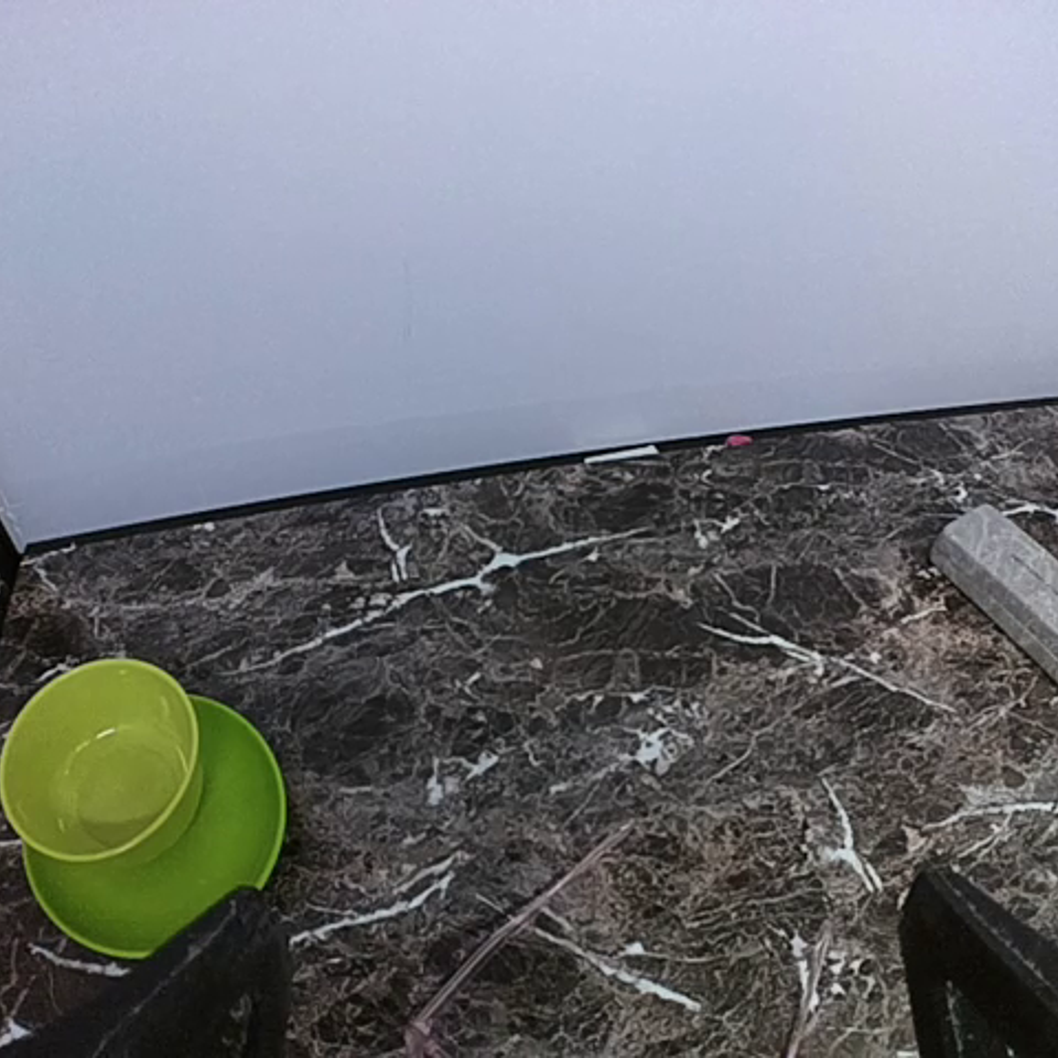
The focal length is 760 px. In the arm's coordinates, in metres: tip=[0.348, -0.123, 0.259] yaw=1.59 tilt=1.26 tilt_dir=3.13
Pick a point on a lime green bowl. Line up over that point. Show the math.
Lime green bowl: at (98, 772)
Where the gripper would land: below the image
Error right in the image ~ -0.243 m
Error up in the image ~ 0.129 m
Image right, in the arm's axes = (cos(yaw), sin(yaw)) = (cos(1.59), sin(1.59)) = (-0.019, 1.000)
Image up, in the arm's axes = (-sin(yaw), cos(yaw)) = (-1.000, -0.019)
Move = error right * image right + error up * image up = -0.243 * (-0.019, 1.000) + 0.129 * (-1.000, -0.019) = (-0.124, -0.245) m
New position = tip + move = (0.348, -0.123) + (-0.124, -0.245) = (0.224, -0.368) m
Distance to move = sqrt((-0.124)**2 + (-0.245)**2) = 0.275 m
Lined up before moving (within 0.02 m)? 0.275 >= 0.02, so no
